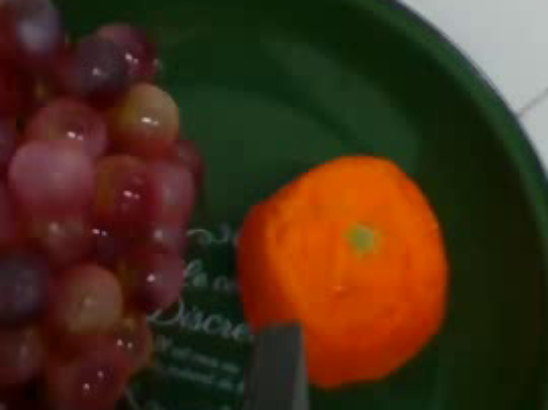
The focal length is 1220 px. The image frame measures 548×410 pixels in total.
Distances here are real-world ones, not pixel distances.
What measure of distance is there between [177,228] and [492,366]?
101 mm

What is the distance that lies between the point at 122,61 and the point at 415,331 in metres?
0.111

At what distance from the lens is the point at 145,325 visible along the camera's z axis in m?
0.343

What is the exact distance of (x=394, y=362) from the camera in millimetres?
339

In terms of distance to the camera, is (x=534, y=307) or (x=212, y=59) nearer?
(x=534, y=307)

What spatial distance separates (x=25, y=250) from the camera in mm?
316

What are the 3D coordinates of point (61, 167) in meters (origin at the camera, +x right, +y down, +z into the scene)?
(-0.053, -0.009, 0.314)

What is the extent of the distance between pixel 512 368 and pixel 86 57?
0.149 metres

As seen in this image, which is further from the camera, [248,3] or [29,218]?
[248,3]

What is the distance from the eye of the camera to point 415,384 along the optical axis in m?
0.364

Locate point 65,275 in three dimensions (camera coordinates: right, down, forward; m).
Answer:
(-0.053, 0.018, 0.323)

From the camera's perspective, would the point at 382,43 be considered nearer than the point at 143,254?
No

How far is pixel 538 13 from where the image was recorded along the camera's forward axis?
15.68 inches

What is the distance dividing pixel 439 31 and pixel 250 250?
0.300ft

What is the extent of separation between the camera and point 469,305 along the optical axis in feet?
1.202

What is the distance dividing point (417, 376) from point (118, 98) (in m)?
0.119

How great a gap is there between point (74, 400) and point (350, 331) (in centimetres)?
7.4

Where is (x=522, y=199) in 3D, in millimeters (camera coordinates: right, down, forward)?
(73, -1, 356)

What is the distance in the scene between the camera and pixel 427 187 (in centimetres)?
37.7

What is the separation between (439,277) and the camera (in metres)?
0.334

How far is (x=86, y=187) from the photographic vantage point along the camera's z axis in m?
0.320
